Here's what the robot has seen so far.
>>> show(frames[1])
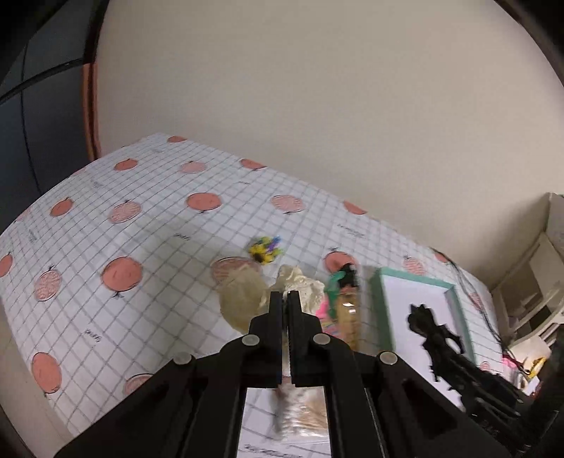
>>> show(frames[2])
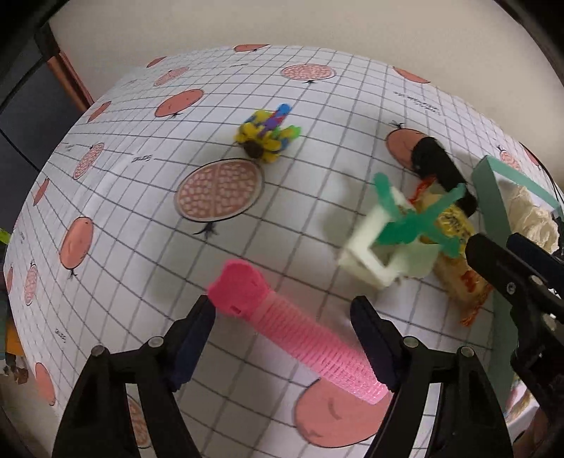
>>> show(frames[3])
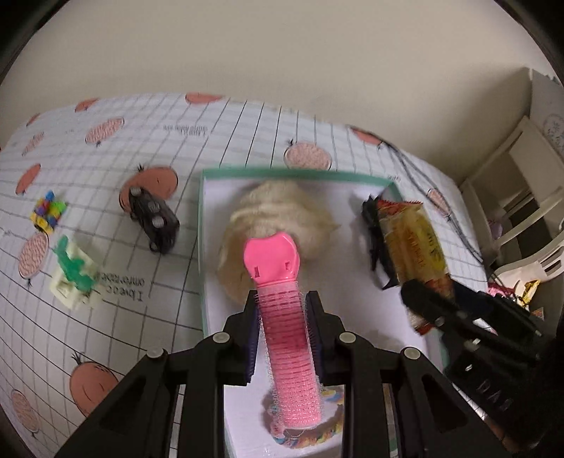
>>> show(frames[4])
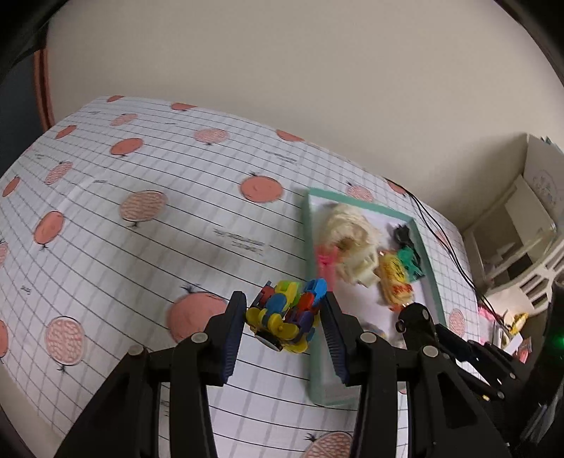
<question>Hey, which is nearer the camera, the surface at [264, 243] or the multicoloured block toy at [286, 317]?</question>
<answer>The multicoloured block toy at [286, 317].</answer>
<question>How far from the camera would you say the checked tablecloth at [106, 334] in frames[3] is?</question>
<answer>Roughly 0.127 m.</answer>
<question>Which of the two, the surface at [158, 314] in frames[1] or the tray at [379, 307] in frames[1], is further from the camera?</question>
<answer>The tray at [379, 307] in frames[1].</answer>
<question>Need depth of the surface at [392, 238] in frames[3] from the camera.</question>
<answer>Roughly 0.135 m.</answer>
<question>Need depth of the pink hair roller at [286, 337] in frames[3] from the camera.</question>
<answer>Roughly 0.098 m.</answer>
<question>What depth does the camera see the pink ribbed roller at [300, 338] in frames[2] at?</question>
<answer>Roughly 0.092 m.</answer>
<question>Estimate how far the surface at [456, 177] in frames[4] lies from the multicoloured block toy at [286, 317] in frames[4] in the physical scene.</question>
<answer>Roughly 0.631 m.</answer>
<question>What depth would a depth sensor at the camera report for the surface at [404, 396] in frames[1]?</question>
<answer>Roughly 0.046 m.</answer>
